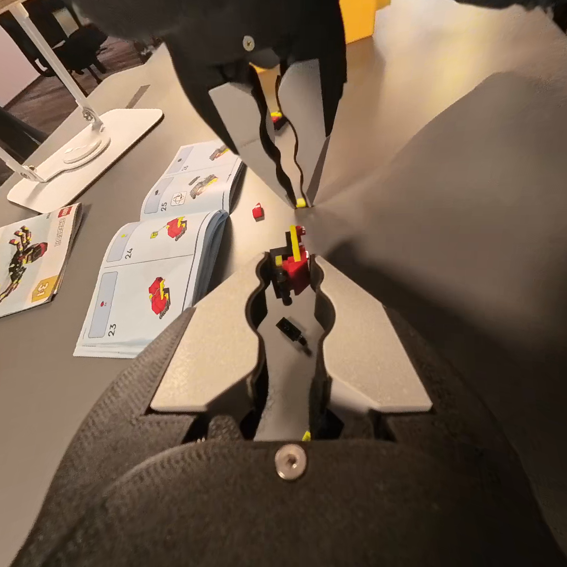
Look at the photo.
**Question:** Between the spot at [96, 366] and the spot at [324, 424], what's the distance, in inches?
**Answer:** 6.8

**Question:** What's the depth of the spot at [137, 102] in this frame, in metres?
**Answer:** 0.473

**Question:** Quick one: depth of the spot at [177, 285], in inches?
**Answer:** 7.8

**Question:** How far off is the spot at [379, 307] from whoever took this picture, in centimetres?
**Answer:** 9.4

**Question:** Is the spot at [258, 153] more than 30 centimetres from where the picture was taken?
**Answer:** No.

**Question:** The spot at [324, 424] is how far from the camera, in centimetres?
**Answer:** 13.9

